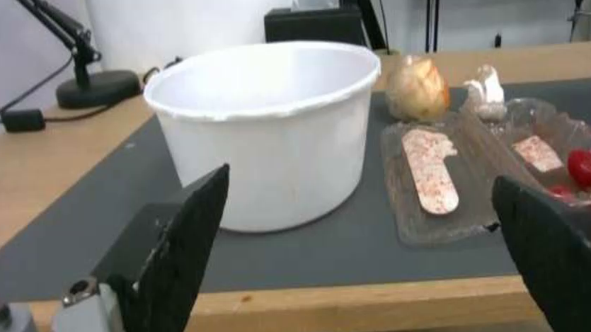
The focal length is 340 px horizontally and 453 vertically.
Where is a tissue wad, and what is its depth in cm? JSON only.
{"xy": [485, 90], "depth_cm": 46.5}
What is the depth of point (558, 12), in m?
2.947
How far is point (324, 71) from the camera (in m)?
0.407
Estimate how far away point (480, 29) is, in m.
2.986
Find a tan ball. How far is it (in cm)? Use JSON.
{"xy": [416, 88], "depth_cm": 44.7}
